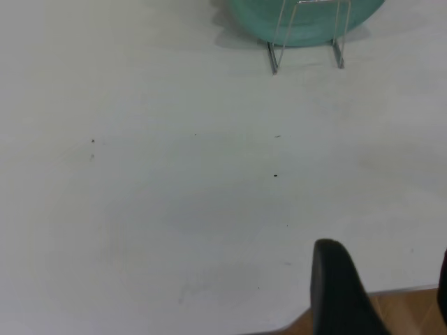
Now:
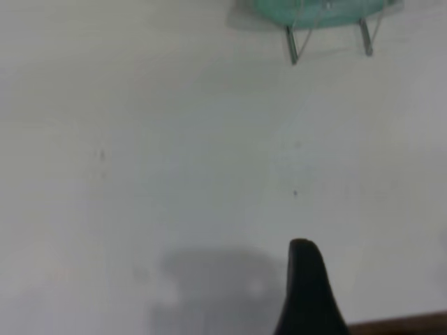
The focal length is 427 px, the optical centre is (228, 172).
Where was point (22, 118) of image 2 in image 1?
[23, 113]
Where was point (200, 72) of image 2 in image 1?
[190, 79]
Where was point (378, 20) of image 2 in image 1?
[347, 43]
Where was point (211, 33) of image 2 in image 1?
[202, 50]
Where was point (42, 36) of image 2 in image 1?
[51, 50]
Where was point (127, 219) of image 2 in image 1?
[111, 200]
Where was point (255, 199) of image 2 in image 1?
[237, 184]
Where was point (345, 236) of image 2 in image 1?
[326, 218]
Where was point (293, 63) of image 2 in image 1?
[274, 73]
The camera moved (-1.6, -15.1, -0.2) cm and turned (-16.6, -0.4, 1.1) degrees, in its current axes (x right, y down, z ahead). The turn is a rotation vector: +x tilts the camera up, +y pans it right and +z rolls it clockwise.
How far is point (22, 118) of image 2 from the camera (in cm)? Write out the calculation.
Same point in image 1: (23, 113)
Lens distortion: small
With the camera's turn undone = (23, 113) rotated by (16.6, 0.4, -1.1) degrees = (7, -17)
Shift in y = -17 - 118 = -135 px
Pixels from centre = -17 - 172 = -189 px
Depth = (focal length * move down - pixels from centre * move ahead) / shift = (427 * (-15.1) - (-189) * (-0.2)) / (-135) = (-6447.7 - 37.8) / (-135) = -6485.5 / (-135) = 48.0 cm
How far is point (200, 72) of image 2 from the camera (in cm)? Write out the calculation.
Same point in image 1: (190, 79)
Lens distortion: small
With the camera's turn undone = (190, 79) rotated by (16.6, 0.4, -1.1) degrees = (186, -63)
Shift in y = -63 - 72 = -135 px
Pixels from centre = -63 - 172 = -235 px
Depth = (focal length * move down - pixels from centre * move ahead) / shift = (427 * (-15.1) - (-235) * (-0.2)) / (-135) = (-6447.7 - 47) / (-135) = -6494.7 / (-135) = 48.1 cm
